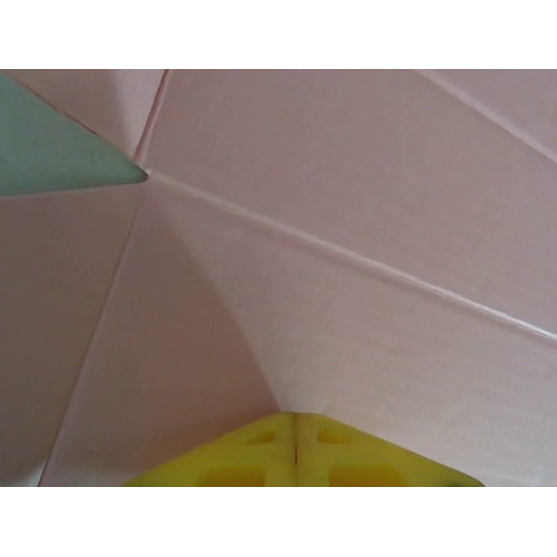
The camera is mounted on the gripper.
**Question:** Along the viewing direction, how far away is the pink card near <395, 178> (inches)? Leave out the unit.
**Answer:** 3.8

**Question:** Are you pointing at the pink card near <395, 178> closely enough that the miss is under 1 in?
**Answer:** no

